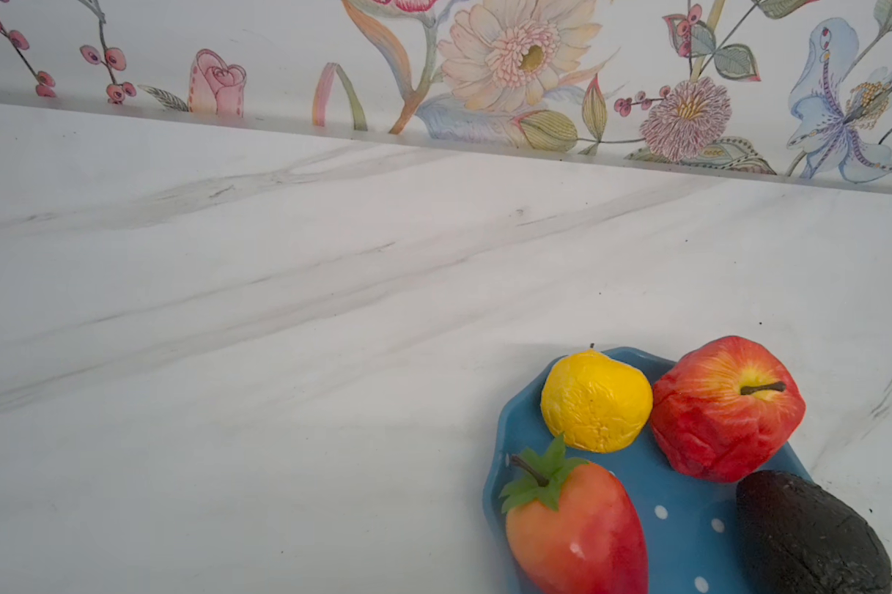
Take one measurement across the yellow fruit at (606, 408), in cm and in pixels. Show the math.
Real size ≈ 5.4 cm
Endpoints: (545, 382), (644, 425)
Size in pixels = √((644 − 545)² + (425 − 382)²) = 108 px
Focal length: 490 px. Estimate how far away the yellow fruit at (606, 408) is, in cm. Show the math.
Distance from the camera = focal length × real size / size in pixels = 490 × 5.4 / 108 = 24.5 cm
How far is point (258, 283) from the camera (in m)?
0.328
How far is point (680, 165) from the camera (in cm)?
54.3
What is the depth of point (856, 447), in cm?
33.7
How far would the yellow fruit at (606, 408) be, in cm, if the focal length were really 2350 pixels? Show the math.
Distance from the camera = focal length × real size / size in pixels = 2350 × 5.4 / 108 = 117.5 cm
